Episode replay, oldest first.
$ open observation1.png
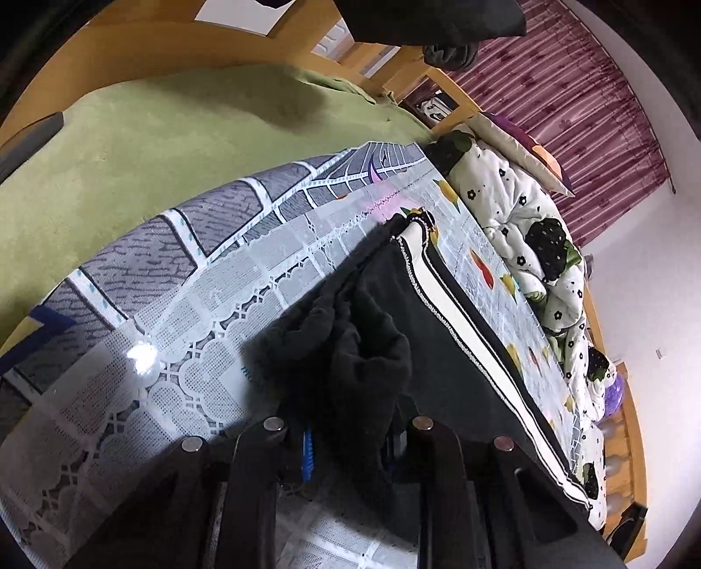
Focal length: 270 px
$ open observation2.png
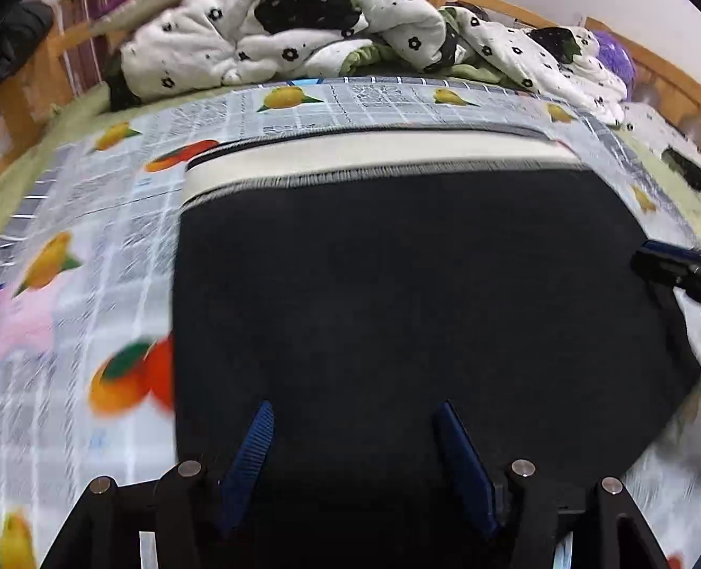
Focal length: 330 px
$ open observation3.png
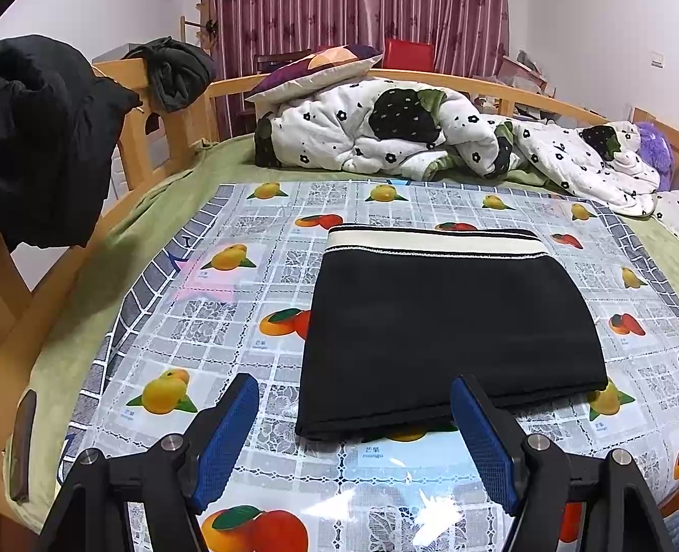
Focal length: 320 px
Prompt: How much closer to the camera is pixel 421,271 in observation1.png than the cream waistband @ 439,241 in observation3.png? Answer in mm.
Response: 193

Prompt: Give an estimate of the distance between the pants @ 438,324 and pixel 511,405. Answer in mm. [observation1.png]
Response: 148

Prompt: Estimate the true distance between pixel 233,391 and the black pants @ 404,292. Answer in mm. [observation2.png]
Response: 87

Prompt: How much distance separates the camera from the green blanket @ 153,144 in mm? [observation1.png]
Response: 97

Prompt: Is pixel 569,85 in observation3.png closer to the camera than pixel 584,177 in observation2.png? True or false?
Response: false

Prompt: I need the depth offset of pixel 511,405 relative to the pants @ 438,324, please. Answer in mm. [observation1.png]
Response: 37

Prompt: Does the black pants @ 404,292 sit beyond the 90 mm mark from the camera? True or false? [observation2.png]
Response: true

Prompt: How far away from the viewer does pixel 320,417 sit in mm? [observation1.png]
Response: 104

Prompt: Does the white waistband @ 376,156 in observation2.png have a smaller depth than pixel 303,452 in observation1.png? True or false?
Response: false

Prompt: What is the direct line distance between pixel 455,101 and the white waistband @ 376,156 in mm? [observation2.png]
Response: 339

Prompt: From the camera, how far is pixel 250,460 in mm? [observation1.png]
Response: 61

